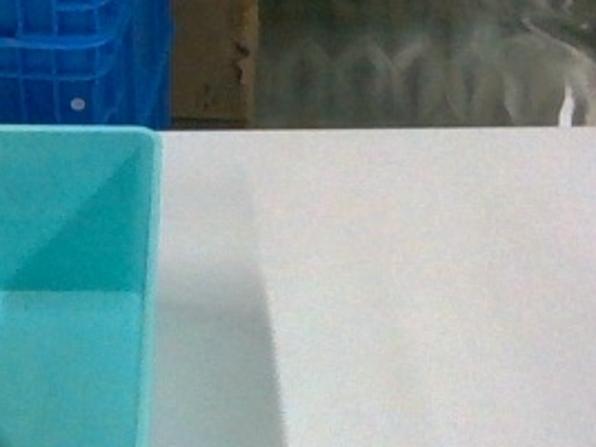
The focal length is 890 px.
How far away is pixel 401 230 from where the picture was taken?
1.865 ft

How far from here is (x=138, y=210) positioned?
0.45 m

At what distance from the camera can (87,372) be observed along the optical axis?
17.17 inches

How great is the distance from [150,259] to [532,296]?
256 mm

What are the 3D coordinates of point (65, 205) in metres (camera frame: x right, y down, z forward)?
(-0.119, -0.009, 0.449)

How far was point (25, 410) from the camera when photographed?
413 mm

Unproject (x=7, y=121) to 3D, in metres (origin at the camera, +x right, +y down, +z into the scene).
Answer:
(-0.224, -0.078, 0.666)

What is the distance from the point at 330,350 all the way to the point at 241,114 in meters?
0.71

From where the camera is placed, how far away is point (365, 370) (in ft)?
1.54

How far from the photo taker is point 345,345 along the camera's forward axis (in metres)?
0.48

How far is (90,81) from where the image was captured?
652 mm

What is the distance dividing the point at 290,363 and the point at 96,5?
12.24 inches

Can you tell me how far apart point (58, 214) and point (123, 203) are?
0.111 feet

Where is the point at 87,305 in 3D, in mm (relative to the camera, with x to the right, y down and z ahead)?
(-112, 44, 470)

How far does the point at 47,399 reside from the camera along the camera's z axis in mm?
419

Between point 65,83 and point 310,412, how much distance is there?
33.7cm

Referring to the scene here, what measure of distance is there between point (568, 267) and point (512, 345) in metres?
0.08

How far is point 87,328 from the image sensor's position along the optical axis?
0.46 m
